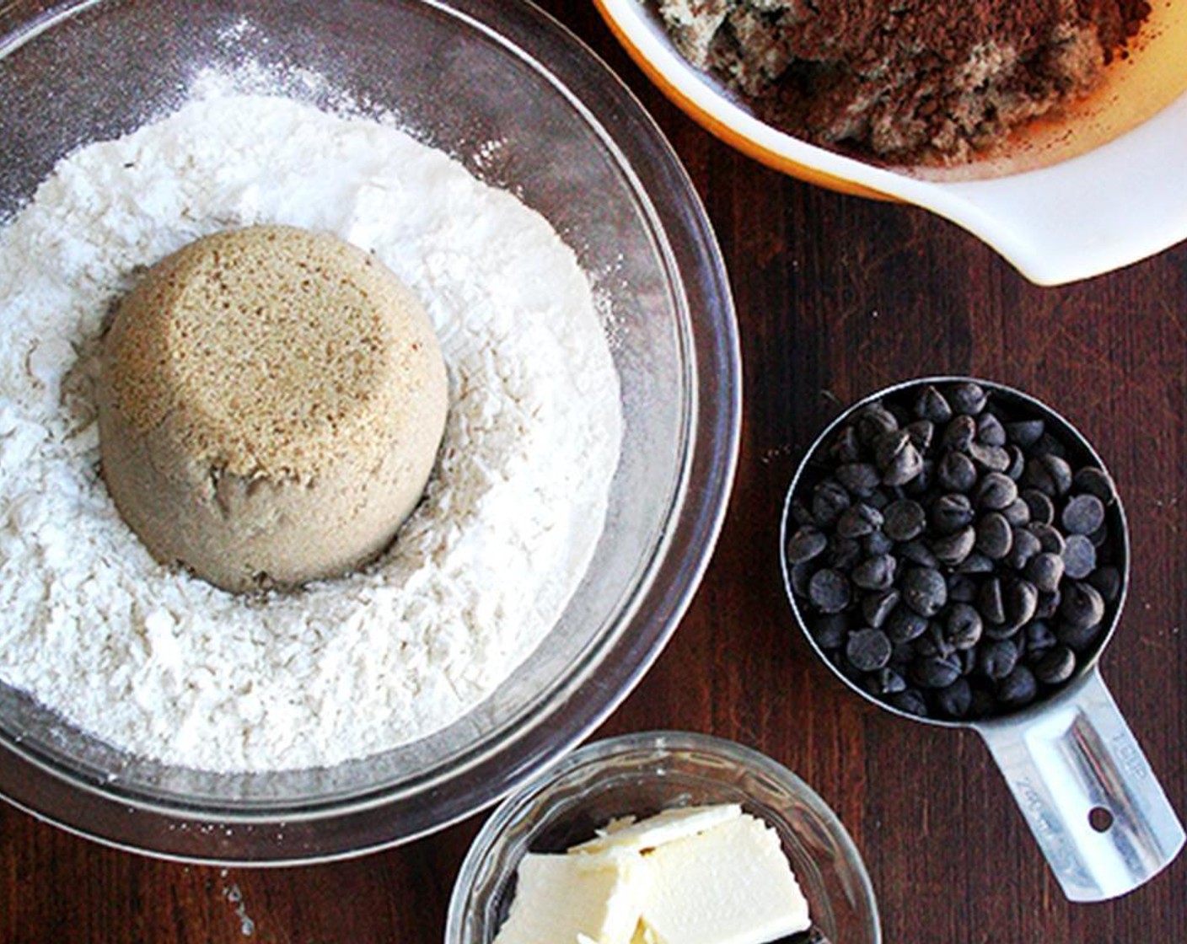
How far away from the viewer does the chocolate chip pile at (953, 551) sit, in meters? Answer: around 0.585 meters
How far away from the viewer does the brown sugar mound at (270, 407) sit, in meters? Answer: around 0.517 meters
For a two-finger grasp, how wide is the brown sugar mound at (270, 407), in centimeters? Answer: around 7.9 centimeters
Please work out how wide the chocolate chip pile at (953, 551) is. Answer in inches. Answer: around 3.1 inches
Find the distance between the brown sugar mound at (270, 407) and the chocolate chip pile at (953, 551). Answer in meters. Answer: around 0.174 meters
